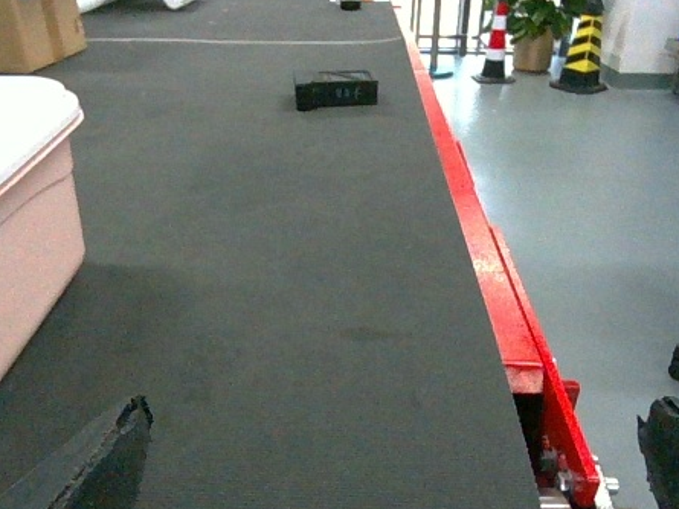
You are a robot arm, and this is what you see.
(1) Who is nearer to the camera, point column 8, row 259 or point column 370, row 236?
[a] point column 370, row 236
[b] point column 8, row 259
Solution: [b]
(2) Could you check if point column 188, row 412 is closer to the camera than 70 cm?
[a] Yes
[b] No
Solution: [a]
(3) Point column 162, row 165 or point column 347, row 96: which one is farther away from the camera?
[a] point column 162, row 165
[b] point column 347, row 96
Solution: [b]
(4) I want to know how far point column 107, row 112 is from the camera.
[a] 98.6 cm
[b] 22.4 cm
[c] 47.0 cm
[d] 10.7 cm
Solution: [a]
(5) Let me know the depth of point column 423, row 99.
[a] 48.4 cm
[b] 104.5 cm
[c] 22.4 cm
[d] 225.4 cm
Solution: [b]
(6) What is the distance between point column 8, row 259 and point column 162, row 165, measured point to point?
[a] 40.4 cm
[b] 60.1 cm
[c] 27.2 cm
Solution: [a]
